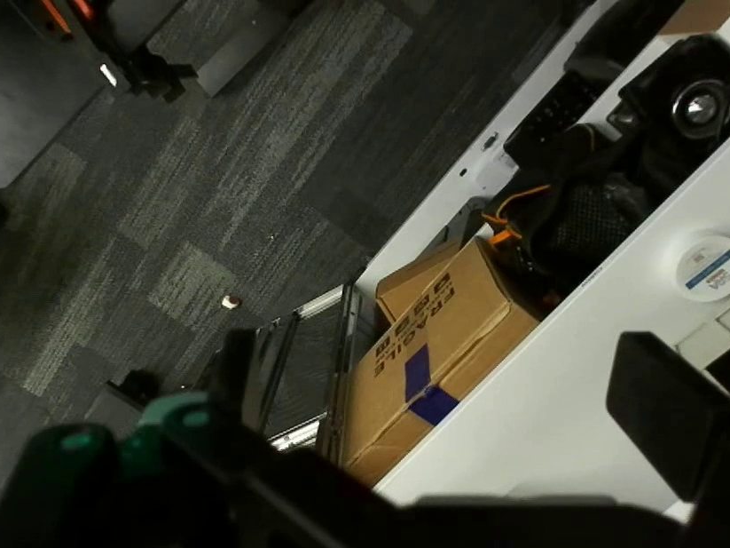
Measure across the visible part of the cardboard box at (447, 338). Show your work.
Real span ≈ 33.0 cm
Edges: (345, 441), (504, 282)
Span in the image = √((504 - 345)² + (441 - 282)²) = 225 px
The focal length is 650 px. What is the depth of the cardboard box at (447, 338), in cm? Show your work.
Distance = focal length · real span / span in the image = 650 · 33.0 / 225 = 95.3 cm
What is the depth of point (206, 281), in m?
1.896
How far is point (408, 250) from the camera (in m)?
1.587
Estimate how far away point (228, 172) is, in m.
1.771
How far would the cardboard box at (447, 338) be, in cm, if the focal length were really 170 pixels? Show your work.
Distance = focal length · real span / span in the image = 170 · 33.0 / 225 = 24.9 cm
